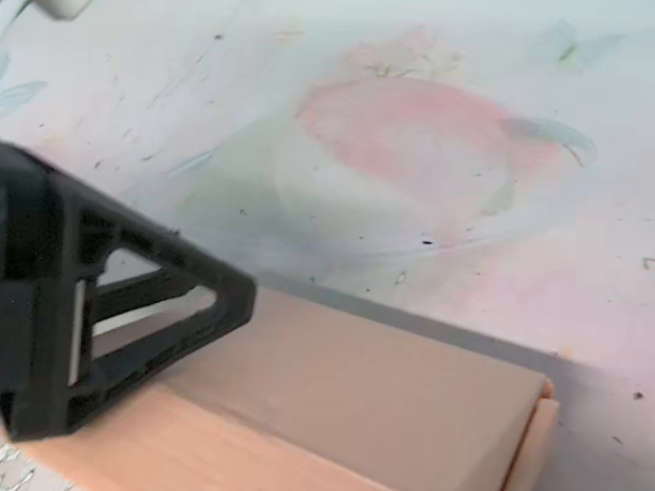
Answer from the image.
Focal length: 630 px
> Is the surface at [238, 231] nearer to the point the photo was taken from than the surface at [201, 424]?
No
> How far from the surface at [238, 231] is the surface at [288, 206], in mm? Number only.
33
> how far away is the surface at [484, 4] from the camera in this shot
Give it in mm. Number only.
453
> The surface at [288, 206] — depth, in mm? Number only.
386
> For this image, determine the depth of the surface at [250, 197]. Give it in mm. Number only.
400
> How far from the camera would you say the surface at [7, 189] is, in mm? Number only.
151
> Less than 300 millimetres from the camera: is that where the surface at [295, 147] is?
No
